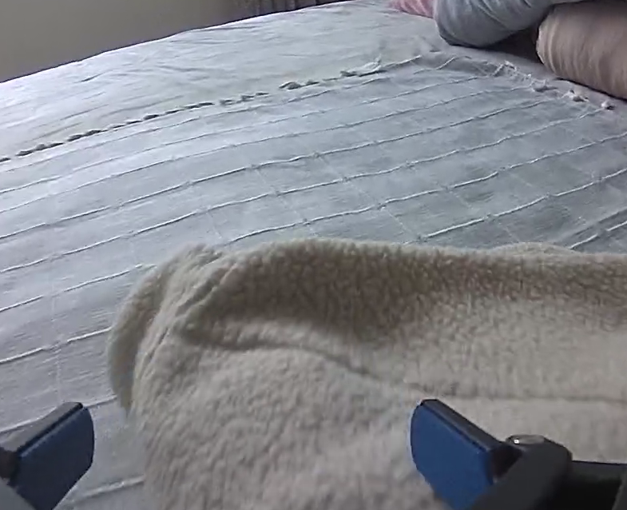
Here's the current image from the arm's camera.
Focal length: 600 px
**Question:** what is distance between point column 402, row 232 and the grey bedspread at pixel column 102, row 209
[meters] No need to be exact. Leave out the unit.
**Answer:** 0.29

